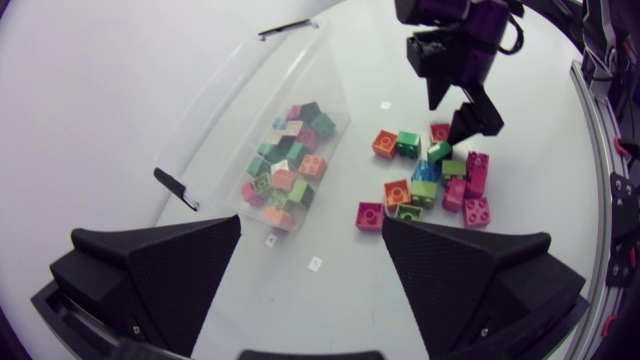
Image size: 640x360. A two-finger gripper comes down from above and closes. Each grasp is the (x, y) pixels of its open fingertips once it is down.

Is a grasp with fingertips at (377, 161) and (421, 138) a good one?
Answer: Yes

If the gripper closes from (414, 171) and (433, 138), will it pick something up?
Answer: No

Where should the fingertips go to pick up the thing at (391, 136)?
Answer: [[375, 127], [391, 172]]

